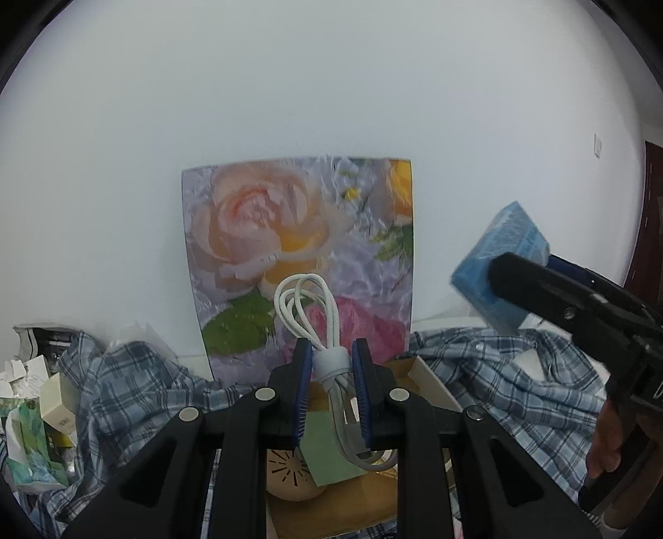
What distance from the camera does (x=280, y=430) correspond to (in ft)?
0.22

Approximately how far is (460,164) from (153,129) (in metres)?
0.46

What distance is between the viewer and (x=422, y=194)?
360 mm

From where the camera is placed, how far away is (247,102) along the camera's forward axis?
244 millimetres

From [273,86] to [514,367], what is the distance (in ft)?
1.68

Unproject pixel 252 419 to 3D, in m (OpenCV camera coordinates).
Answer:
(-0.023, 0.040, 0.063)

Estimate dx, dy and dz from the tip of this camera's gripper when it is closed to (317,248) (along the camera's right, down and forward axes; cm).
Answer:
(-1.7, -7.3, 17.5)

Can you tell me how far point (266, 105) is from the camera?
0.25m

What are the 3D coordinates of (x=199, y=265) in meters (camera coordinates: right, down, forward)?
(-0.161, -0.017, 0.281)

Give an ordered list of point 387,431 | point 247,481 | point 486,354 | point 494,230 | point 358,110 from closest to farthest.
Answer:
point 247,481 < point 387,431 < point 494,230 < point 358,110 < point 486,354

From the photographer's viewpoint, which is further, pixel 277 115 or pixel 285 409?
pixel 277 115

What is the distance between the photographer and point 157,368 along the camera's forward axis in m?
0.28

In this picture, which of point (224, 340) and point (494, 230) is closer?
point (494, 230)

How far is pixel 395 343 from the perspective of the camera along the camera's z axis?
1.183 ft

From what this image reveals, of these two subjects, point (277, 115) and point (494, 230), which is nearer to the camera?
point (494, 230)

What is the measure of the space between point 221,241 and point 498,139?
19.86 inches

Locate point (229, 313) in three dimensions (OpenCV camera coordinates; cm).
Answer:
(-12.8, 4.2, 30.2)

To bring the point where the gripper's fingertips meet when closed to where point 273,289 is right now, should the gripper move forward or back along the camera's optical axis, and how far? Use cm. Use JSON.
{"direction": "forward", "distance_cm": 17.6}

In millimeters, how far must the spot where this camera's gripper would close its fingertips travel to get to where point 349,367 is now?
22

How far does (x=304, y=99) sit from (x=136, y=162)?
233mm

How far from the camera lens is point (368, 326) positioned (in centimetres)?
34.4

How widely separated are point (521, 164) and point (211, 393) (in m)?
0.69

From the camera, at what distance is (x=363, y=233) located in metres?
0.31

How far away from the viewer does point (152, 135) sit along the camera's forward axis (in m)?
0.22

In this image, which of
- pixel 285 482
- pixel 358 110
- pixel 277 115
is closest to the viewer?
pixel 285 482

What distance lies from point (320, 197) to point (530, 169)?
0.49 m

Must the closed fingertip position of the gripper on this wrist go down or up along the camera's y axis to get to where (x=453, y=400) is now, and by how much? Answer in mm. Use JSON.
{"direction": "down", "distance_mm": 109}
